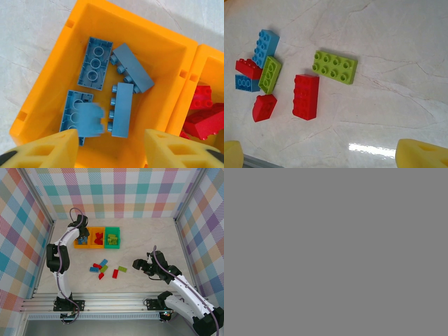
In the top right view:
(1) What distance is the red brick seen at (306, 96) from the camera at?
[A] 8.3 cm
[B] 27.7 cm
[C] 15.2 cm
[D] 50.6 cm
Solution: B
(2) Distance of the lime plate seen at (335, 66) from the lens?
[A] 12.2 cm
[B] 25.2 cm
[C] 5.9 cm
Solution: B
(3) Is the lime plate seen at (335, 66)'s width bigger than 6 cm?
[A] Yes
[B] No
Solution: B
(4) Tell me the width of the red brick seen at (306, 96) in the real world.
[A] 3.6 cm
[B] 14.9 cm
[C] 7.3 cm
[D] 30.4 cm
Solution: A
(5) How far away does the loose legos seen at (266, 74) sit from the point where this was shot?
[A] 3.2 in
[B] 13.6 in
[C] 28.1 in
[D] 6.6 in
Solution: B
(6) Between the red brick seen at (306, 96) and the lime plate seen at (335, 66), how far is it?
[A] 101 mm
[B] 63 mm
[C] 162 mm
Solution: B
